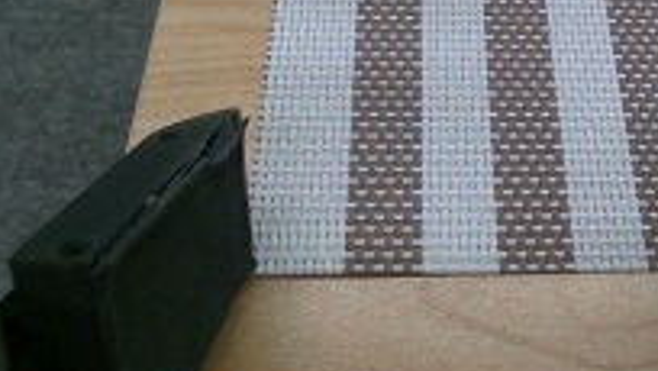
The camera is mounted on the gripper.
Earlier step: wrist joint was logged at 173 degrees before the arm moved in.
### Tell me the distance from the camera to the spot at (182, 233). [m]
~0.078 m

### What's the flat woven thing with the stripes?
It looks like a woven placemat with white and brown stripes.

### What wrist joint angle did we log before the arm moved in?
The wrist joint was logged at 173 degrees.

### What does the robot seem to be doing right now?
Unclear, maybe reaching over the table.

### How far is the spot at (172, 182) from me, looking through this camera (m)?
~0.079 m

### What distance is the striped placemat at (620, 14) from the camera at (m)?
~0.119 m

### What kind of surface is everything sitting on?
It's a light wood-grain surface, like a tabletop.

